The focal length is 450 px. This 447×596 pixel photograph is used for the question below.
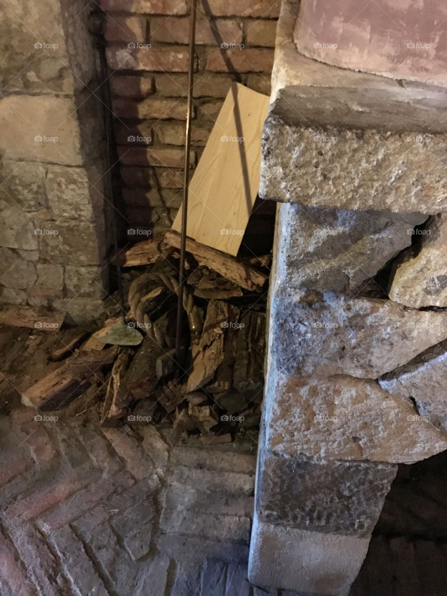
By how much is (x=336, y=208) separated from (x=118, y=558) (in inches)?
79.0

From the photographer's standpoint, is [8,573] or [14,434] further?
[14,434]

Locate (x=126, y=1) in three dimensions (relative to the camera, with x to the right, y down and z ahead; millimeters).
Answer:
(-495, -1518, 2312)

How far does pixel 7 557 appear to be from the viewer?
2.12m

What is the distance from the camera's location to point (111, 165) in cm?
281

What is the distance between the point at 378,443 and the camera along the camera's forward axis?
138 centimetres

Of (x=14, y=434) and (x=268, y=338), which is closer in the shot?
(x=268, y=338)

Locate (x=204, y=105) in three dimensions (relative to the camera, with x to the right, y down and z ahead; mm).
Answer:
(-109, -1117, 2619)

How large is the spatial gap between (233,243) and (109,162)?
35.3 inches

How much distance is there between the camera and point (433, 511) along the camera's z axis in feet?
7.99

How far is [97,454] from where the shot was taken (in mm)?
2568

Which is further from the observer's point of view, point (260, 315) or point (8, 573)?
point (260, 315)

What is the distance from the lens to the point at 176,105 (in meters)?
2.60

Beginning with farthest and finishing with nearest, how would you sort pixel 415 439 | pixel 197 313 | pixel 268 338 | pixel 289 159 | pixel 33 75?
pixel 197 313, pixel 33 75, pixel 268 338, pixel 415 439, pixel 289 159

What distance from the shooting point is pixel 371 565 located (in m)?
2.23

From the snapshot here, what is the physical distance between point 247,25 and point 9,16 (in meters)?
1.16

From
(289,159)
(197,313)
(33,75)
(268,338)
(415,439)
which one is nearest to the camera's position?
(289,159)

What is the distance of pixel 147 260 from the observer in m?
2.93

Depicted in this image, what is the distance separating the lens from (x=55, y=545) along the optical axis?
218cm

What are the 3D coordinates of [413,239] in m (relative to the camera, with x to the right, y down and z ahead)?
(0.45, -0.14, 1.07)

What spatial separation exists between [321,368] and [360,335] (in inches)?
6.0

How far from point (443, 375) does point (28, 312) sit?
106 inches

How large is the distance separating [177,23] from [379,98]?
178 cm
